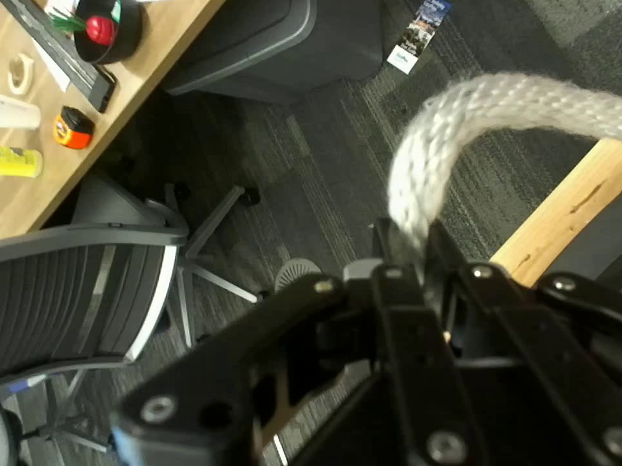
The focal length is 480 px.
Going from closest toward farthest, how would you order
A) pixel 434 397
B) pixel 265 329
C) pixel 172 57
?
pixel 434 397 < pixel 265 329 < pixel 172 57

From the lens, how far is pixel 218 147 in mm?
1959

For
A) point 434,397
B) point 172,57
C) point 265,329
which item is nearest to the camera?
point 434,397

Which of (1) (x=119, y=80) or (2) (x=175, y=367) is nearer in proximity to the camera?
(2) (x=175, y=367)

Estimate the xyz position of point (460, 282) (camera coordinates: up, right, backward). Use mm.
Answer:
(-13, 40, -124)

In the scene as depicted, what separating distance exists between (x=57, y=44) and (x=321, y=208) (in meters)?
0.886

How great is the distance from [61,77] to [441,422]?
147.2 centimetres

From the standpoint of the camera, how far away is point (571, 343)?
0.292 ft

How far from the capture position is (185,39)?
1.081m

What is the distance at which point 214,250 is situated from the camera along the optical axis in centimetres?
192.4

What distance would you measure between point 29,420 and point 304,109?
2.050m

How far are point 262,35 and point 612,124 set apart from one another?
116.5 centimetres

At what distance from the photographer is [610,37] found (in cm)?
117.7

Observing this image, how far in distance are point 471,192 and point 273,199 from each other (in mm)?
726

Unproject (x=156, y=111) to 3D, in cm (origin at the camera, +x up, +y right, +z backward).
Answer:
(55.5, -70.3, -220.8)

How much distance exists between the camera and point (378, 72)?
1.549 meters

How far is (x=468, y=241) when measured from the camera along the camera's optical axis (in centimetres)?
135.9

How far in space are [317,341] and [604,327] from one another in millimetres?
67

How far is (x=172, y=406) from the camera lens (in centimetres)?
8.2

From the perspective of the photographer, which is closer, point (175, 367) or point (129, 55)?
point (175, 367)

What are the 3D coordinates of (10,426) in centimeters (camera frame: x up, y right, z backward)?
(-65.1, -100.9, -164.3)

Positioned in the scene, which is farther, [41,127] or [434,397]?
[41,127]

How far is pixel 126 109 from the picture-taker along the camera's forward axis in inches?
46.25
